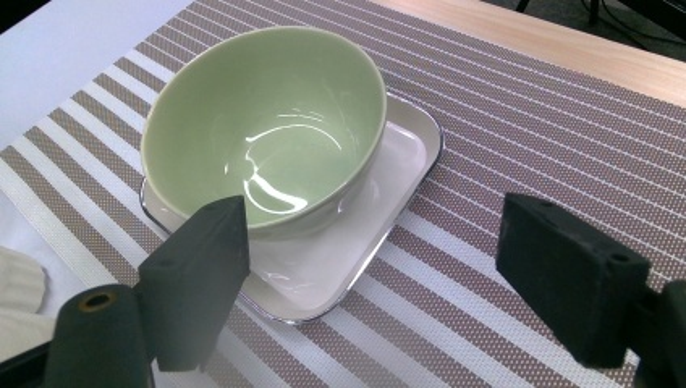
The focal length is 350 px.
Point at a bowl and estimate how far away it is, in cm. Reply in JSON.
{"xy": [266, 123], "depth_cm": 22.8}
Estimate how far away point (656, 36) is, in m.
1.111
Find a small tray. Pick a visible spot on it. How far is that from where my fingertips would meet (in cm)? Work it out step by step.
Where the fingertips would meet: at (370, 213), depth ≈ 11.2 cm
Small tray: at (308, 267), depth ≈ 19.9 cm
Forward = object depth - fingertip depth = 19.9 - 11.2 = 8.7 cm
Right of the fingertips ≈ -2.8 cm
Down from the fingertips ≈ 3.6 cm
Distance = sqrt(forward^2 + right^2 + down^2) = sqrt(8.7^2 + (-2.8)^2 + 3.6^2) = 9.8 cm
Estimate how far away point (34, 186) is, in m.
0.254
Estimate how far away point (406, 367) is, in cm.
17.1
